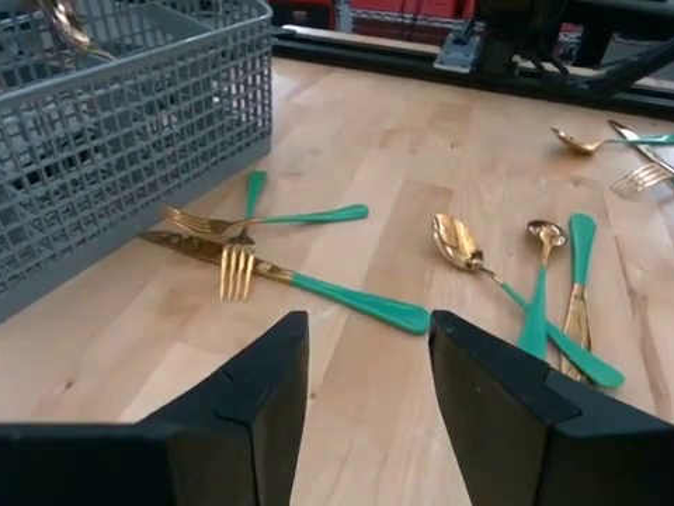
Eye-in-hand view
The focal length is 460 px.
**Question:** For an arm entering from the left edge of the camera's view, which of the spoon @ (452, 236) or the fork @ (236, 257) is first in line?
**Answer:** the fork

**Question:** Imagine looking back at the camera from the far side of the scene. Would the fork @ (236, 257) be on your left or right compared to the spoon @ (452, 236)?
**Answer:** right

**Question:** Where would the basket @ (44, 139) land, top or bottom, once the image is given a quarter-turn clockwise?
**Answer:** top

